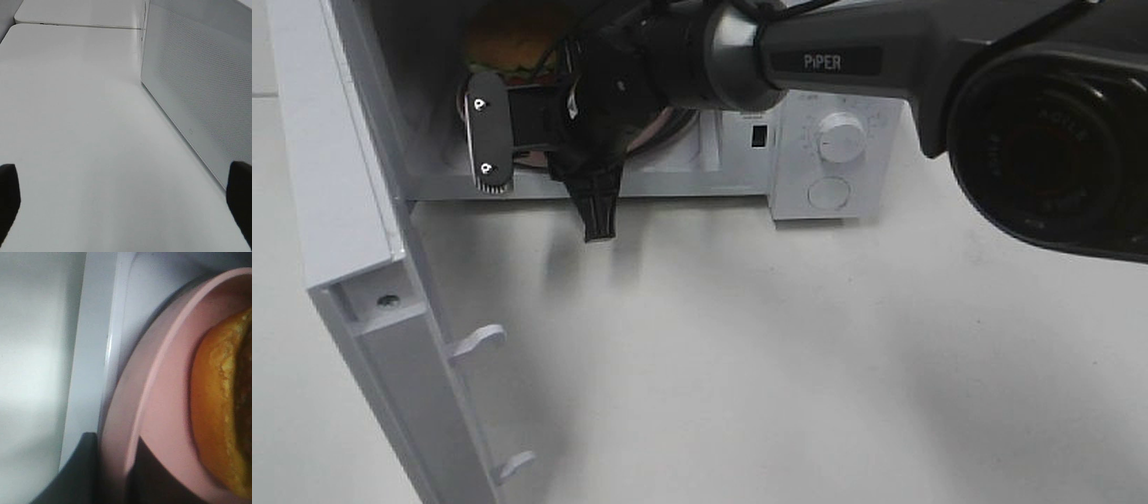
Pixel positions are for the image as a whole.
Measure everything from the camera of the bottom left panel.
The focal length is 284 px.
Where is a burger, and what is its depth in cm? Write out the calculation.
Pixel: (241, 424)
Edge pixels: (237, 313), (237, 494)
Apparent size = 494 - 313 = 181 px
Actual size ≈ 9.0 cm
Distance from the camera = focal length · actual size / apparent size = 284 · 9.0 / 181 = 14.1 cm
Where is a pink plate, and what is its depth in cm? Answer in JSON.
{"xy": [166, 395], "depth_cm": 14.4}
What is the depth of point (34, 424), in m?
0.154
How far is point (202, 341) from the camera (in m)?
0.152
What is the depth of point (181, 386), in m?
0.151
